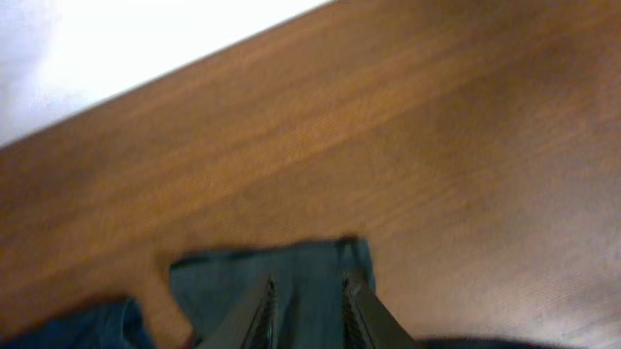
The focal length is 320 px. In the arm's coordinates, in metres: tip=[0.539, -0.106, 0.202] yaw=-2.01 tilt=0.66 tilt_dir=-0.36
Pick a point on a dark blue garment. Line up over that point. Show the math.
Dark blue garment: at (107, 328)
Spot straight below the gripper: (321, 254)
Gap right in the image ≈ -0.189 m
Gap up in the image ≈ -0.067 m
Image right, in the arm's axes = (cos(yaw), sin(yaw)) = (cos(-2.01), sin(-2.01)) = (-0.425, -0.905)
Image up, in the arm's axes = (-sin(yaw), cos(yaw)) = (0.905, -0.425)
Move = gap right · image right + gap up · image up = -0.189 · (-0.425, -0.905) + (-0.067) · (0.905, -0.425) = (0.020, 0.200) m
Goal = tip + move = (0.539, -0.106) + (0.020, 0.200) = (0.559, 0.094) m
Distance to move = √(0.020² + 0.200²) = 0.201 m
Lined up before the move (within 0.02 m)? 0.201 ≥ 0.02, so no
